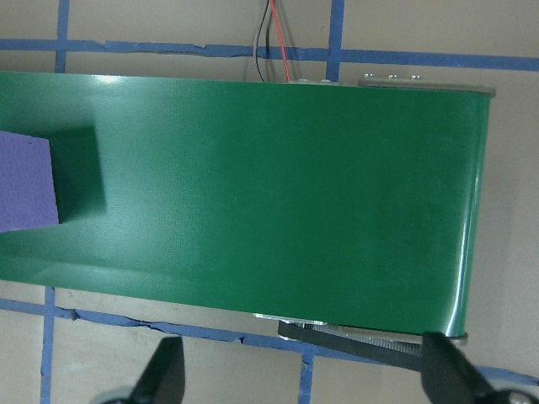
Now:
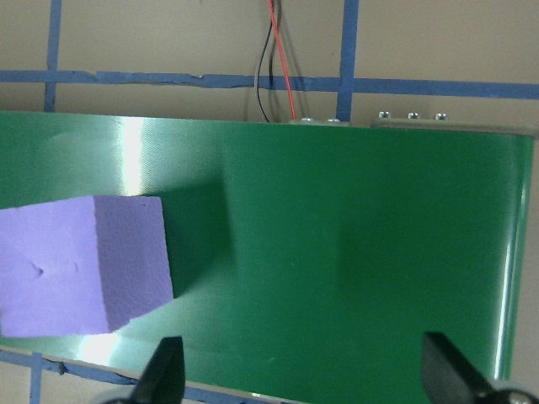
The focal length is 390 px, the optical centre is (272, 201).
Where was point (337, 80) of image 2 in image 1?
[326, 51]
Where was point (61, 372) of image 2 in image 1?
[74, 318]
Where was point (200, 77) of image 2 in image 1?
[202, 46]
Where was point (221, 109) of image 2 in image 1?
[223, 76]
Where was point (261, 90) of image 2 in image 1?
[259, 59]
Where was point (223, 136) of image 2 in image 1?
[231, 94]
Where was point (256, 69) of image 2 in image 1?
[255, 39]
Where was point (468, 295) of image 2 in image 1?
[436, 225]
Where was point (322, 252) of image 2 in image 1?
[315, 192]
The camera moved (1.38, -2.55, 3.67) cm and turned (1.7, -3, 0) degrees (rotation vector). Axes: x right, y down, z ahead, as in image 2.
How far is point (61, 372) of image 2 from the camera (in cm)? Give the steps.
Match in image 1: (74, 318)
Lens distortion: small
With the camera's turn undone = (74, 318) rotated by (-1.7, 3, 0) degrees = (97, 328)
Shift in y = 328 - 372 = -44 px
Pixels from centre = 328 - 201 = 127 px
Depth = (focal length * move down - pixels from centre * move ahead) / shift = (390 * (-2.55) - 127 * 3.67) / (-44) = (-994.5 - 466.09) / (-44) = -1460.59 / (-44) = 33.2 cm
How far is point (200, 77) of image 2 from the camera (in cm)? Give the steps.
Match in image 1: (202, 46)
Lens distortion: small
With the camera's turn undone = (202, 46) rotated by (-1.7, 3, 0) degrees = (224, 60)
Shift in x = 224 - 200 = 24 px
Pixels from centre = 224 - 272 = -48 px
Depth = (focal length * move right - pixels from centre * move ahead) / shift = (390 * 1.38 - (-48) * 3.67) / 24 = (538.2 - (-176.16)) / 24 = 714.36 / 24 = 29.8 cm
